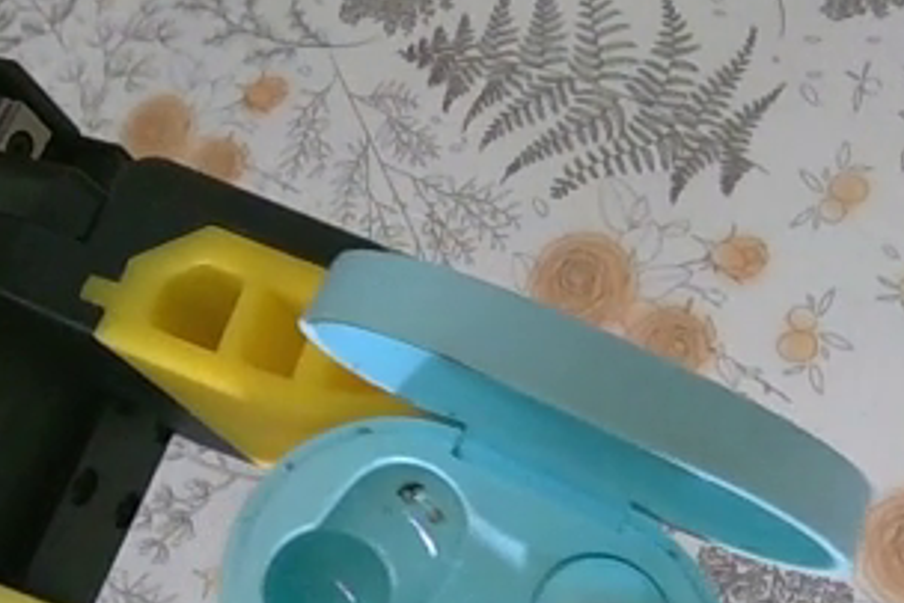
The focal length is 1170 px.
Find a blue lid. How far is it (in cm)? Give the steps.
Pixel: (548, 390)
Edge pixels: (319, 297), (859, 522)
Apparent size = √((859 − 319)² + (522 − 297)²) = 585 px
Physical size ≈ 5.5 cm
Distance from the camera = focal length × physical size ÷ apparent size = 1170 × 5.5 ÷ 585 = 11.0 cm
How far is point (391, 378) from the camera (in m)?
0.130
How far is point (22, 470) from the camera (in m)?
0.171
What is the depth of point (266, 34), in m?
0.535
